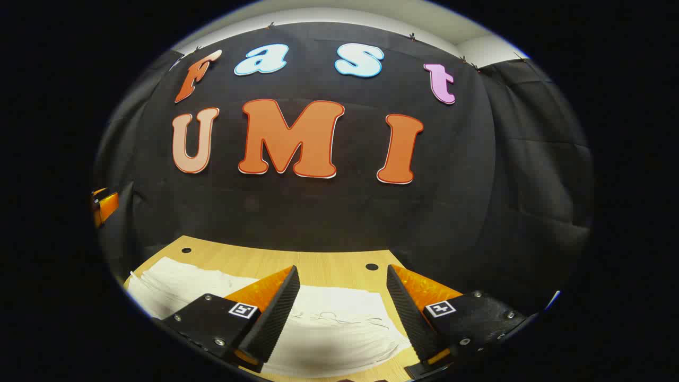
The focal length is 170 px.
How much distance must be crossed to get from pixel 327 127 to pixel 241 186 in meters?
0.387

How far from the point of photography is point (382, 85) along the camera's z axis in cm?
49.2

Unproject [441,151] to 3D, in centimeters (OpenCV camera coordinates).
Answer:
(44.8, -22.0, 63.6)

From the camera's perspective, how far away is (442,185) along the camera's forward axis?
698 millimetres

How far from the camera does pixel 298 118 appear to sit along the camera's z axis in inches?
19.46

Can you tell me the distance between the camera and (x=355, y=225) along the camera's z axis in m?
0.692

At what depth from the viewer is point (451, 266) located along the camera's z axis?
2.345 ft

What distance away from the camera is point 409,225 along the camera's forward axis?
0.744 m

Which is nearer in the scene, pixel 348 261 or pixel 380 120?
pixel 380 120

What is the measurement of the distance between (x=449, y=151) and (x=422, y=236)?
19.08 inches

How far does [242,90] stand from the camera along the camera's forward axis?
0.415m

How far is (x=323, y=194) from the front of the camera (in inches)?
24.20

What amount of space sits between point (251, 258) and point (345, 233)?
41.0 cm

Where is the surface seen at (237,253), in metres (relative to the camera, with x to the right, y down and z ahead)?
(-0.429, 0.278, 0.577)

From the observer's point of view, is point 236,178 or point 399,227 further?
point 399,227

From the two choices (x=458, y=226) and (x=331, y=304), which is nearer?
(x=331, y=304)

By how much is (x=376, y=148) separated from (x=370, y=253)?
52.7 cm

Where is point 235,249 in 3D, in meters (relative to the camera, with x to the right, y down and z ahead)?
(-0.464, 0.269, 0.609)

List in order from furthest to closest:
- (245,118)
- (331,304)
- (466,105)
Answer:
(466,105) → (245,118) → (331,304)

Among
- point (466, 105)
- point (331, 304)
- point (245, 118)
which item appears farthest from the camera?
point (466, 105)

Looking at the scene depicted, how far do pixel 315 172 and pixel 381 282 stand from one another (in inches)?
19.68

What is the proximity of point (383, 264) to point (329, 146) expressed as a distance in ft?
1.870

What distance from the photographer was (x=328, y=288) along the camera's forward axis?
18.05 inches
